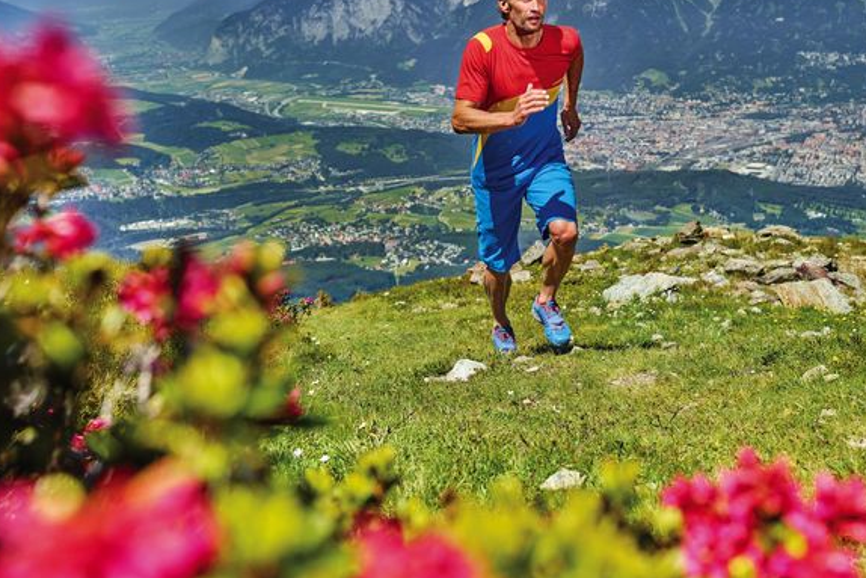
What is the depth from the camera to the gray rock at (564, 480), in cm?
550.4
